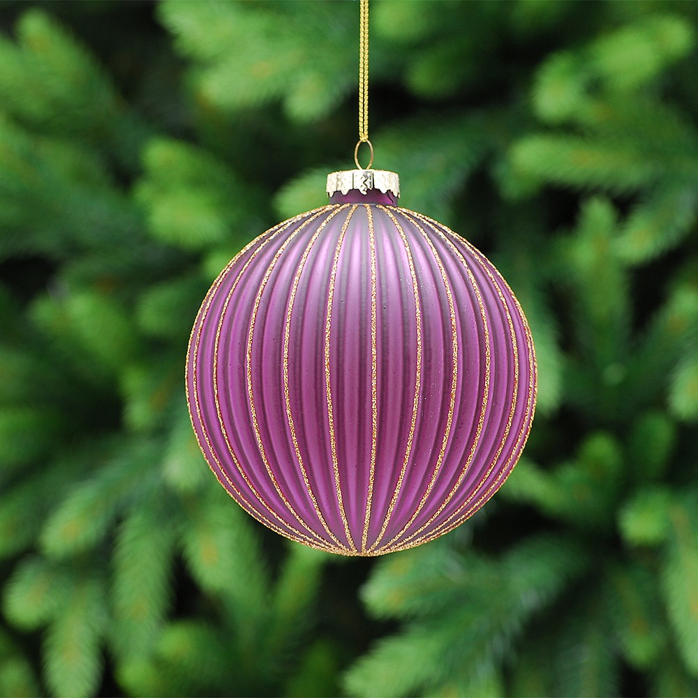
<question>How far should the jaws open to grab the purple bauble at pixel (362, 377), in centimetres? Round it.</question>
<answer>The purple bauble at pixel (362, 377): about 8 centimetres.</answer>
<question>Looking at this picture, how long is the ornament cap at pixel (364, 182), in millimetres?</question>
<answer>Roughly 17 millimetres.</answer>
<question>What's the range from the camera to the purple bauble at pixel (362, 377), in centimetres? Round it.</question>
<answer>27 centimetres.</answer>
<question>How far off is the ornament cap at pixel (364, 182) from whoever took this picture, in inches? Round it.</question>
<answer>About 12 inches.</answer>
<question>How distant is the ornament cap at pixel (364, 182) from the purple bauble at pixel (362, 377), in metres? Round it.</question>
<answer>They're about 0.05 metres apart.</answer>
